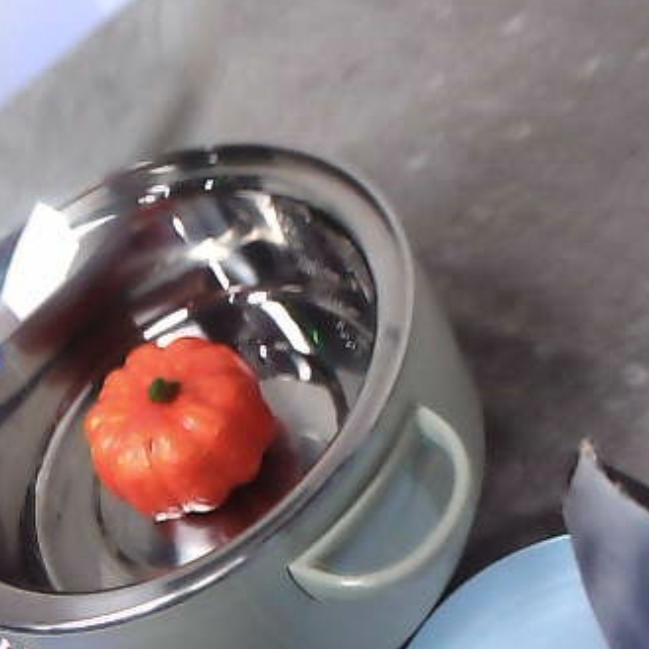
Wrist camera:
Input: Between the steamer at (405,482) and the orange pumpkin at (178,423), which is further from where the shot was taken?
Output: the orange pumpkin
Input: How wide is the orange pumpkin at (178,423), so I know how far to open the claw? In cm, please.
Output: 8.0 centimeters
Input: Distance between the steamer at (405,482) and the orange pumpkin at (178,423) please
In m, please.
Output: 0.106 meters
